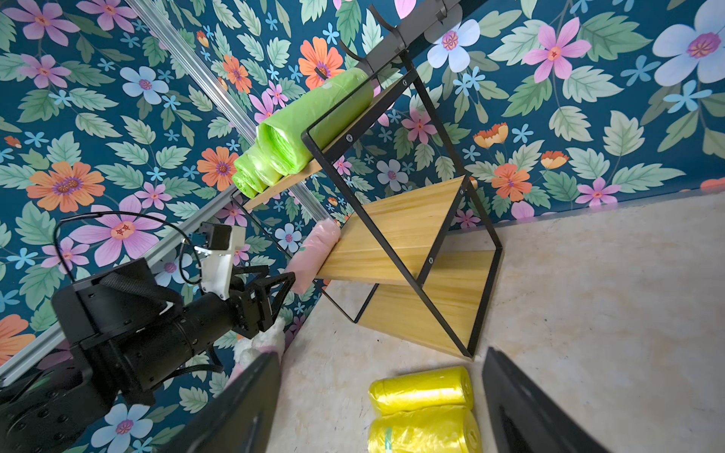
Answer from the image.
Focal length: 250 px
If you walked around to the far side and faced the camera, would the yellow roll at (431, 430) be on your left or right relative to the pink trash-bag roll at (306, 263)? left
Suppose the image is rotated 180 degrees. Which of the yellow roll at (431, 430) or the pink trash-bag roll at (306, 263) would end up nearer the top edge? the yellow roll
